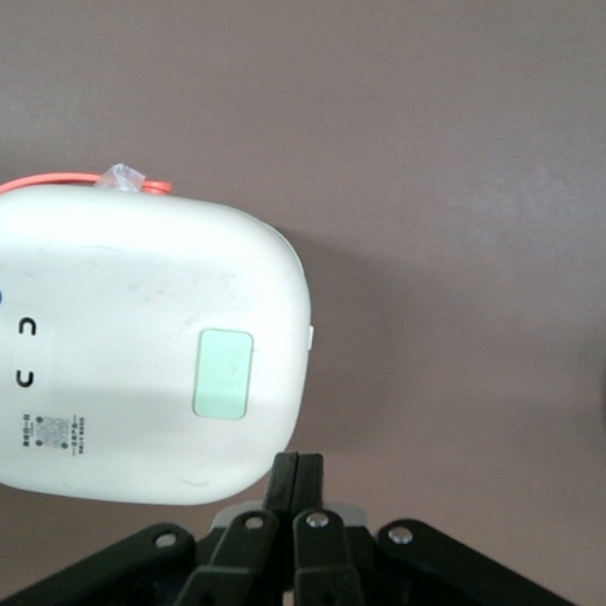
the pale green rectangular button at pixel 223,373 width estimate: 2.5 centimeters
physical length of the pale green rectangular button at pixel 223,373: 4.6 centimeters
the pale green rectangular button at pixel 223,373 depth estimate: 24.2 centimeters
